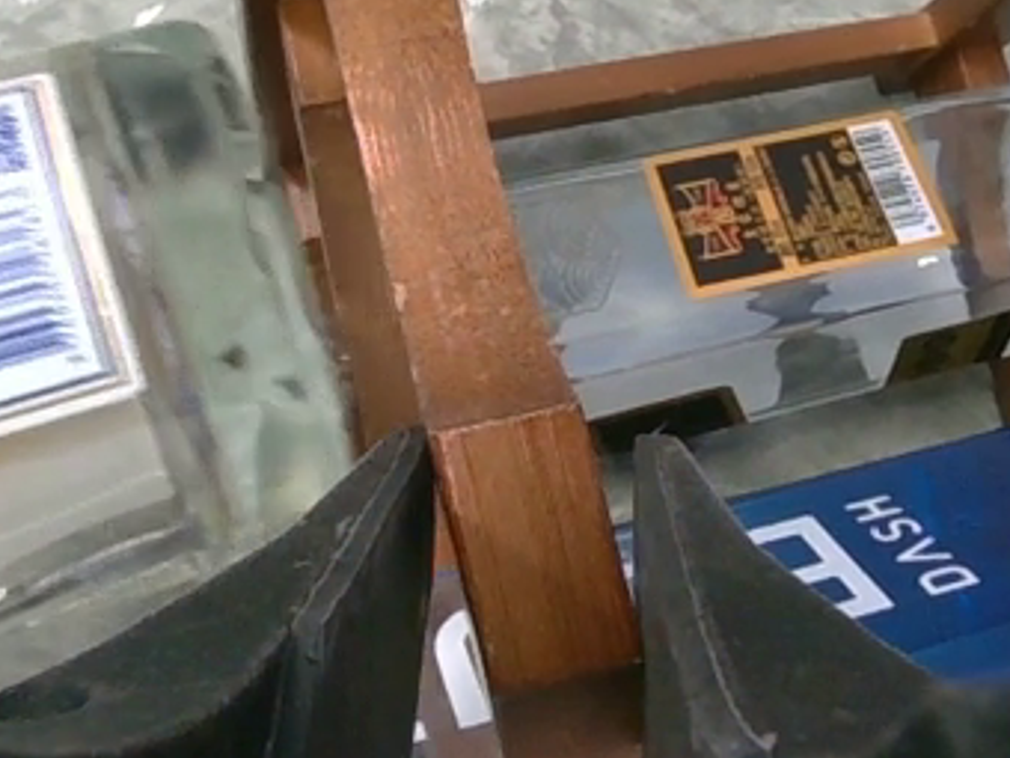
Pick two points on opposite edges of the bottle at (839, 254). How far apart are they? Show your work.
Actual size ≈ 7.2 cm
Edges: (814, 125), (866, 390)
Size in pixels = √((866 - 814)² + (390 - 125)²) = 270 px
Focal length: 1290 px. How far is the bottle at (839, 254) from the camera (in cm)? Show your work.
Depth = focal length · actual size / size in pixels = 1290 · 7.2 / 270 = 34.4 cm
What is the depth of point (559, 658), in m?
0.125
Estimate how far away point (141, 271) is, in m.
0.172
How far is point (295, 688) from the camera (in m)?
0.077
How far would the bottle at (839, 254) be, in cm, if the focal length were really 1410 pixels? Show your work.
Depth = focal length · actual size / size in pixels = 1410 · 7.2 / 270 = 37.6 cm
